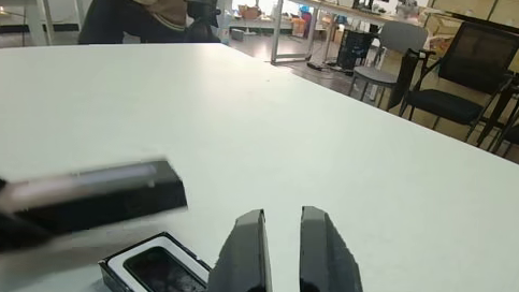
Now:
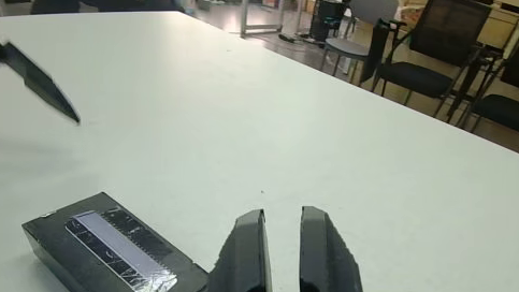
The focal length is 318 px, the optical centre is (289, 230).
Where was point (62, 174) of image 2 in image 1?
hidden
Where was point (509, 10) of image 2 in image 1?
out of view
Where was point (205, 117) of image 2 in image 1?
[243, 143]
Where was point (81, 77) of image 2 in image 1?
[127, 104]
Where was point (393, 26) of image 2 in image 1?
[422, 55]
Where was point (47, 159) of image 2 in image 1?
hidden
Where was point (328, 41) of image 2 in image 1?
[356, 69]
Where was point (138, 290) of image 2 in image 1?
out of view
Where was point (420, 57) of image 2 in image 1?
[449, 85]
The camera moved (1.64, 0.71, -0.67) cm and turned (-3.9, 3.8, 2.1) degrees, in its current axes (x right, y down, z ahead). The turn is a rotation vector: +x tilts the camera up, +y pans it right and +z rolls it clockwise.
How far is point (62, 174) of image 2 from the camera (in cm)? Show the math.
Same point in image 1: hidden, so can't triangulate
Depth: about 28.7 cm
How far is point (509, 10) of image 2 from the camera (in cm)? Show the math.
Same point in image 1: out of view, so can't triangulate
Depth: about 282.1 cm
